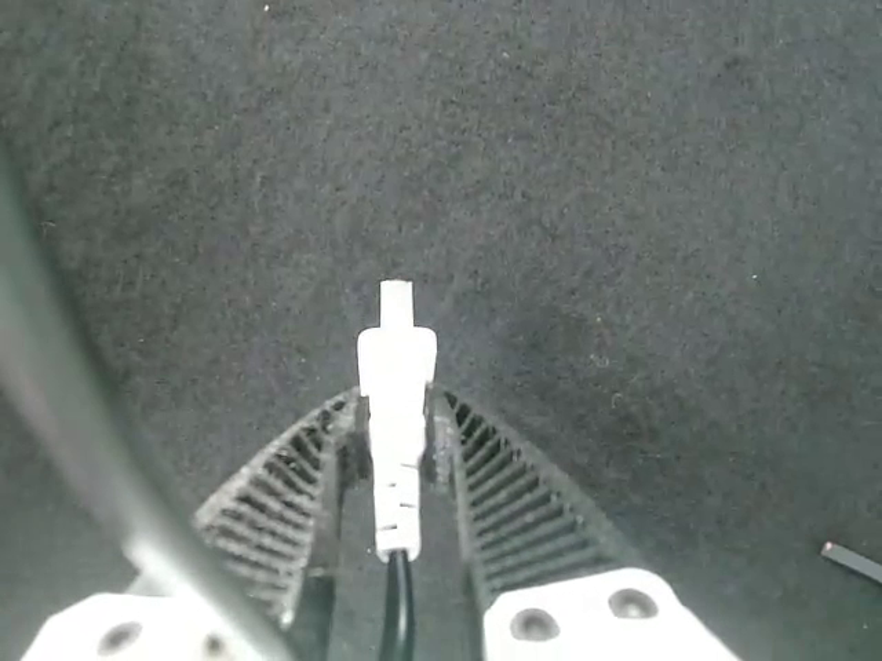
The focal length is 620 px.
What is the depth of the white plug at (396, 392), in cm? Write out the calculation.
Real size ≈ 5.5 cm
Edges: (396, 280), (396, 550)
Apparent size = 550 - 280 = 270 px
Distance from the camera = focal length · real size / apparent size = 620 · 5.5 / 270 = 12.6 cm
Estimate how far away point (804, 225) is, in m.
0.192
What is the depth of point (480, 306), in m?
0.187
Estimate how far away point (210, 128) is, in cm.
19.1
